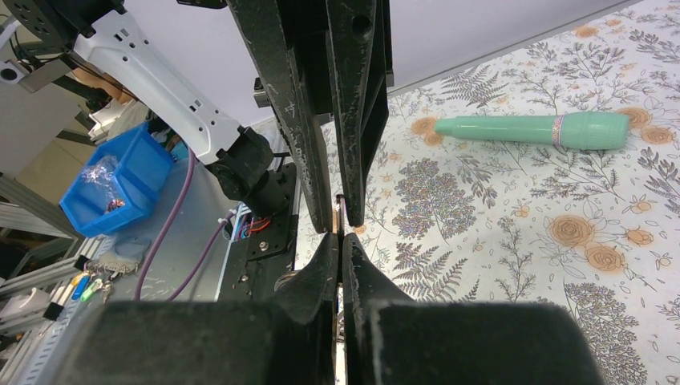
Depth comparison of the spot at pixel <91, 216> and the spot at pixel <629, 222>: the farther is the spot at pixel <91, 216>.
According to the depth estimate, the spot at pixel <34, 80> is 47.9 centimeters from the camera.
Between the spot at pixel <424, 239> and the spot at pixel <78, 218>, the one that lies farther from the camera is the spot at pixel <78, 218>.
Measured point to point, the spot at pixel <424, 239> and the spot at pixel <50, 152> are 282.5 centimeters apart.
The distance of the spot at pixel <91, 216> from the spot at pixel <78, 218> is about 3.0 centimeters.
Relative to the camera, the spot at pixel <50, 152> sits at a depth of 231.5 centimeters.
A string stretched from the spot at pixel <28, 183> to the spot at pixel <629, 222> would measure 289.4 centimeters.
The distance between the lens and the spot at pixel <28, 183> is 214.8 centimeters.
